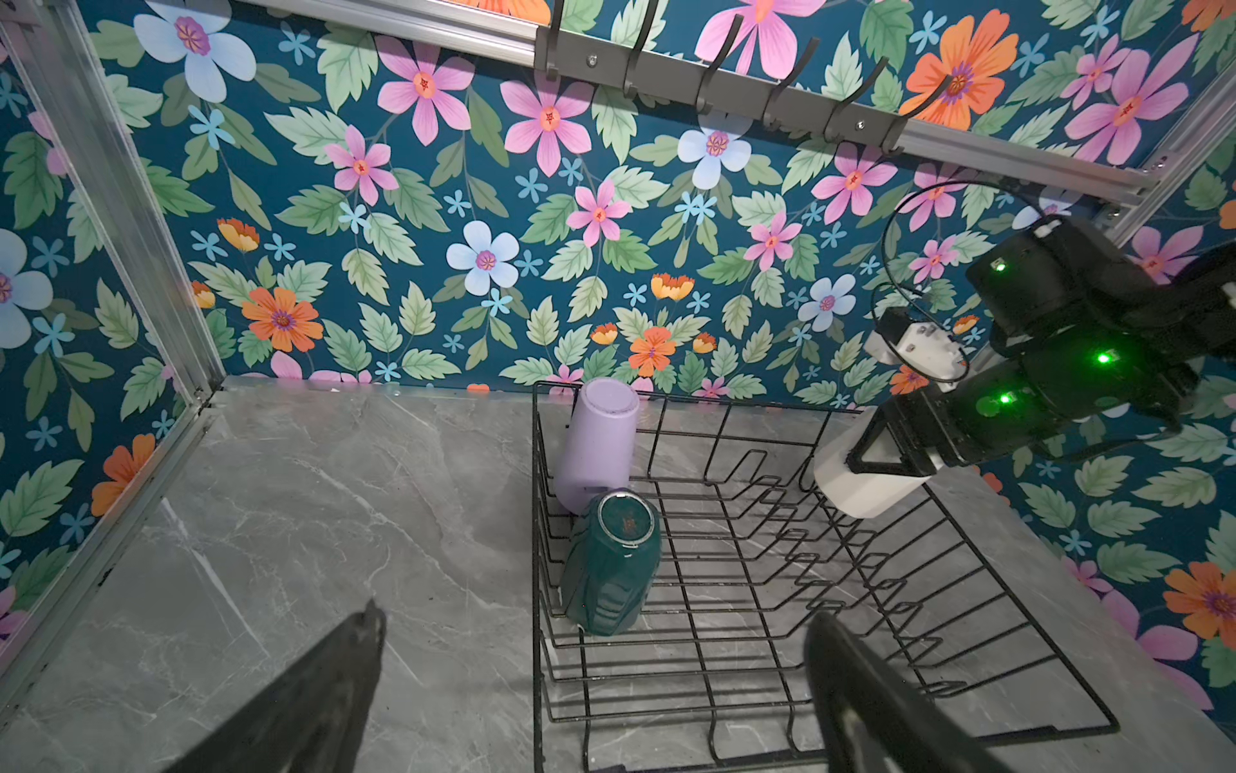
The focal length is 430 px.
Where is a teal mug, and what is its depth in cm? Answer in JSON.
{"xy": [615, 535], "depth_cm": 33.4}
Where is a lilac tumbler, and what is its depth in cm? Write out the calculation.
Position in the image: (594, 468)
Endpoints: (566, 438), (632, 457)
Apparent size = √((632 − 566)² + (457 − 438)²) = 69 px
Physical size ≈ 7.0 cm
Depth = focal length × physical size / apparent size = 430 × 7.0 / 69 = 43.6 cm
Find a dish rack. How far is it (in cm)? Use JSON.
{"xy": [684, 694], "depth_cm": 38.9}
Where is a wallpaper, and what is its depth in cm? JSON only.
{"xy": [440, 218], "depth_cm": 50.1}
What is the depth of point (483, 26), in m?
0.381
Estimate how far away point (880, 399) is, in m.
0.791
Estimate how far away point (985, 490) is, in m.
0.683
